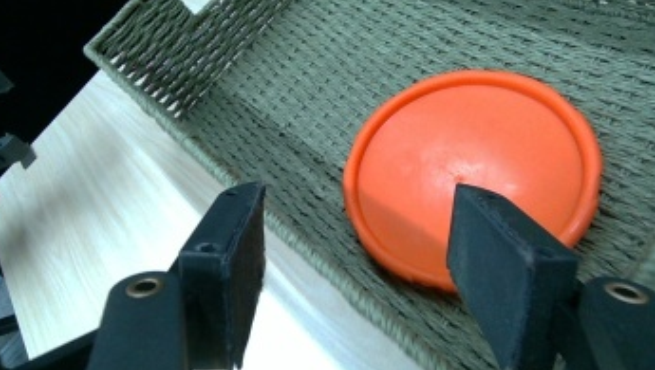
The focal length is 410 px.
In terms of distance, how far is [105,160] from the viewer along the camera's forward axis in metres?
0.46

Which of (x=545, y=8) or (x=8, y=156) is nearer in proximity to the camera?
(x=545, y=8)

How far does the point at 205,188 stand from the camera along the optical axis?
375 mm

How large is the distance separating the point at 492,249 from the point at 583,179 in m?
0.18

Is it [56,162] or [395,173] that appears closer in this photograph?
[395,173]

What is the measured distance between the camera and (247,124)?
381 millimetres

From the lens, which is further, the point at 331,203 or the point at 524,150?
the point at 331,203

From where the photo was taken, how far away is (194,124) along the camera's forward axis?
411mm

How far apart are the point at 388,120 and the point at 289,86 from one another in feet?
0.41

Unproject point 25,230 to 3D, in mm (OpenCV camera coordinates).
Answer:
(-355, 54, 473)

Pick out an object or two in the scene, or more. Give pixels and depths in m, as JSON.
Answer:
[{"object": "orange disc", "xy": [473, 169], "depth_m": 0.254}]

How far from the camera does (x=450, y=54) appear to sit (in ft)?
1.05

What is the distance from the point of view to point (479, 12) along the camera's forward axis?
327 mm

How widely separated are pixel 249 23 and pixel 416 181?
25.6 cm

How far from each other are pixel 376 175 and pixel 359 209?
2.7cm

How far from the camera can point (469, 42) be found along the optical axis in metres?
0.32

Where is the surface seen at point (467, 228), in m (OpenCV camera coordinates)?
(0.032, 0.010, 0.094)

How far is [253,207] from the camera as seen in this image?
90mm
